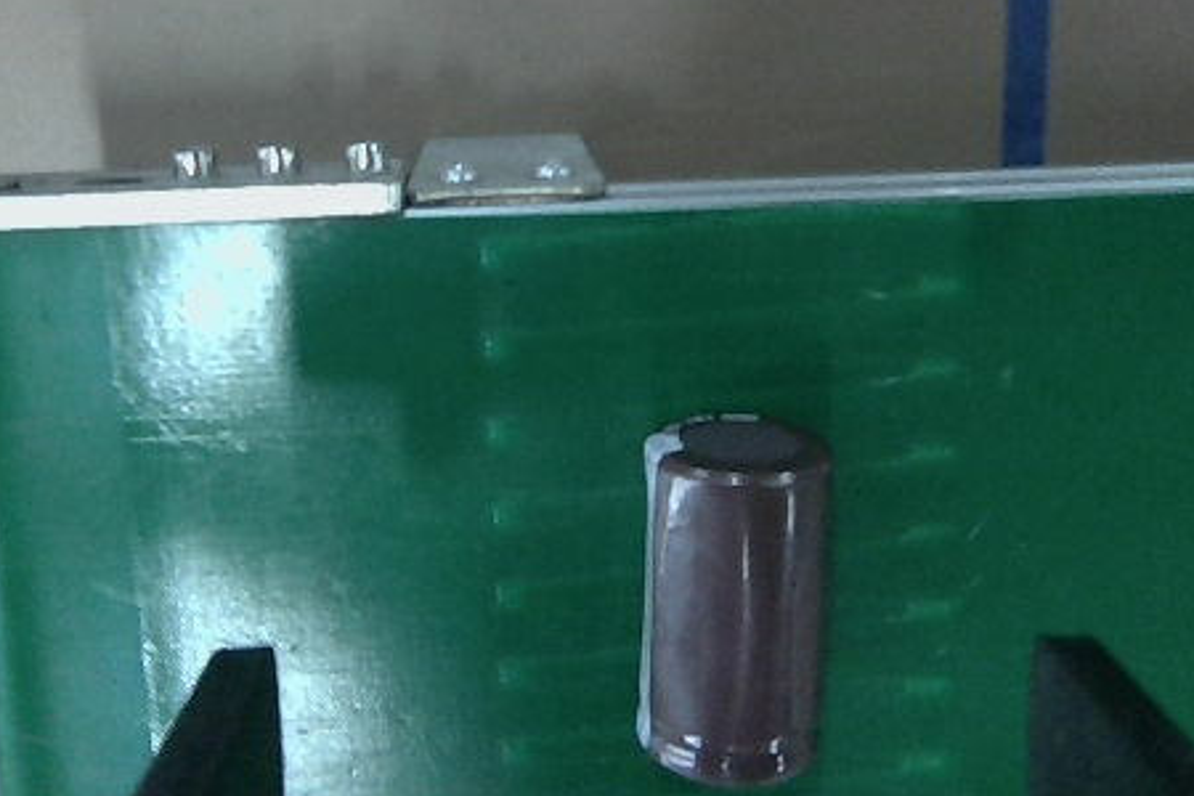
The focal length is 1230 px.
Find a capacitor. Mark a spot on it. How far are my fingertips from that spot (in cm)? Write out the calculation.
Where the fingertips would meet: at (643, 670), depth ≈ 16.0 cm
Capacitor: at (738, 484), depth ≈ 19.7 cm
Forward = object depth - fingertip depth = 19.7 - 16.0 = 3.7 cm
Right of the fingertips ≈ 1.8 cm
Down from the fingertips ≈ -1.7 cm
Distance = √(forward² + right² + down²) = √(3.7² + 1.8² + (-1.7)²) = 4.5 cm
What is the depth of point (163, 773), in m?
0.117
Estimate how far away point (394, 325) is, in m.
0.203
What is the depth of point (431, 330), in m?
0.203
